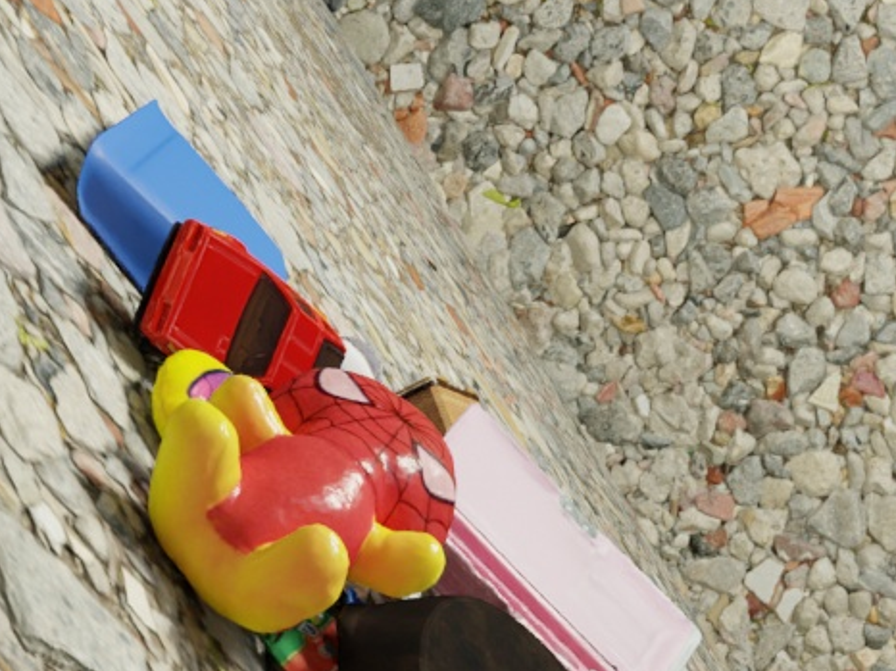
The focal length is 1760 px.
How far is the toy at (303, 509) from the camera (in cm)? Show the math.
Endpoints: (147, 491), (457, 491)
True size ~ 16.2 cm
Size in pixels = 457 - 147 = 310 px
Depth = focal length * true size / size in pixels = 1760 * 16.2 / 310 = 92.0 cm
